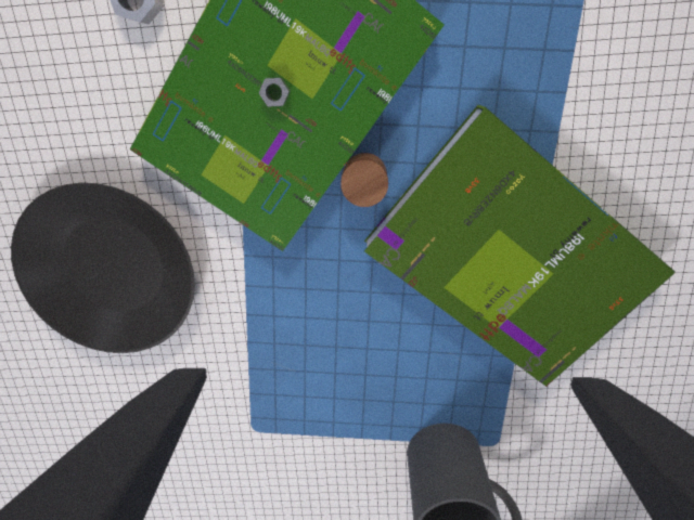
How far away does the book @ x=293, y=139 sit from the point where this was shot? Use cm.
37.7
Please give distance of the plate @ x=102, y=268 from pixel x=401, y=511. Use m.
0.410
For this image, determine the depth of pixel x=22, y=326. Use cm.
48.1
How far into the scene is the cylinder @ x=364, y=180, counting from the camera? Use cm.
37.7
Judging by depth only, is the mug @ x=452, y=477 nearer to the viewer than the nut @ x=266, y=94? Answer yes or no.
No.
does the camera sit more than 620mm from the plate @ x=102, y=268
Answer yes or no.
No.
